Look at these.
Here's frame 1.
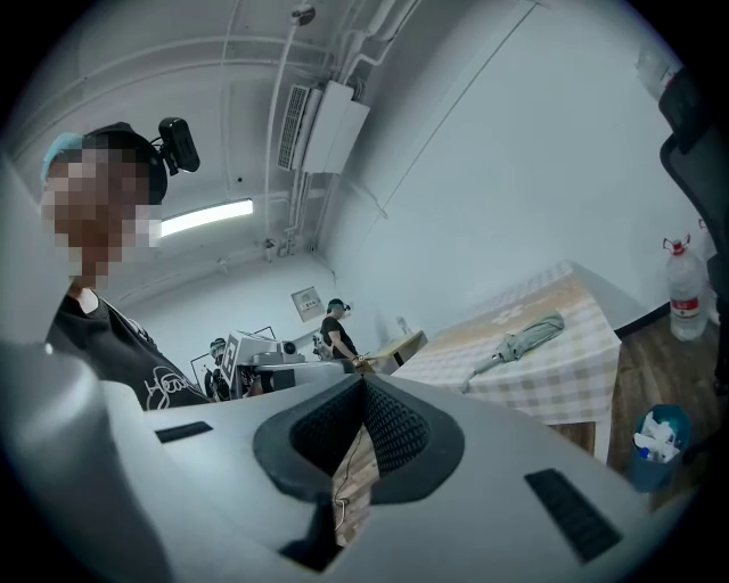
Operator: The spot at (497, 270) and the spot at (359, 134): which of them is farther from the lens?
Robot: The spot at (359, 134)
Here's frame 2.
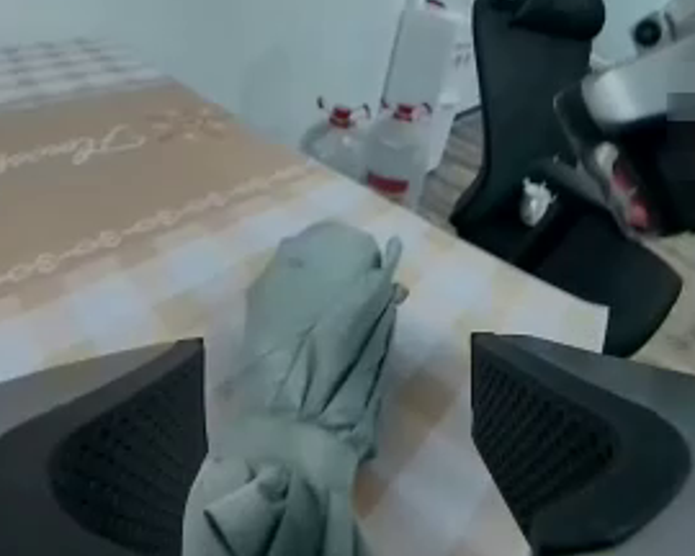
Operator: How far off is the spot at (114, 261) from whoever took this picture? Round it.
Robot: Approx. 0.3 m
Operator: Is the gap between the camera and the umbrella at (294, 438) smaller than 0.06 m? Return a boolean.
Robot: False
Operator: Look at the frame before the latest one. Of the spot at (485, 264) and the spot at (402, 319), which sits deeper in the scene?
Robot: The spot at (402, 319)
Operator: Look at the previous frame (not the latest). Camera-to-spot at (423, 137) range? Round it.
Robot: Approx. 1.2 m
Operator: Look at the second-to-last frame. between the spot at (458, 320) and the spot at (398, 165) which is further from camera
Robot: The spot at (398, 165)
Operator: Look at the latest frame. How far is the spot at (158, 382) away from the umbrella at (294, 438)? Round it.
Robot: Approx. 0.1 m
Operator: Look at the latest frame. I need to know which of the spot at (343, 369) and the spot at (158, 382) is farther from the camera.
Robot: The spot at (343, 369)
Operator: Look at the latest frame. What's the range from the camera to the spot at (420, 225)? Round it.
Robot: Approx. 0.4 m
